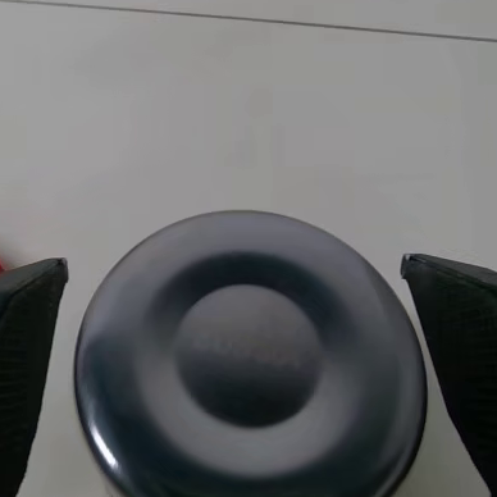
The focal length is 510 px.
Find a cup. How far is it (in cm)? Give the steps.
Location: (249, 363)
Edge pixels: (74, 373), (424, 373)
Apparent size = 424 - 74 = 350 px
Physical size ≈ 5.5 cm
Depth = focal length * physical size / apparent size = 510 * 5.5 / 350 = 8.0 cm
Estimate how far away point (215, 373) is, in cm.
7.4
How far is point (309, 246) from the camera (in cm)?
8.5
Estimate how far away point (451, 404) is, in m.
0.078
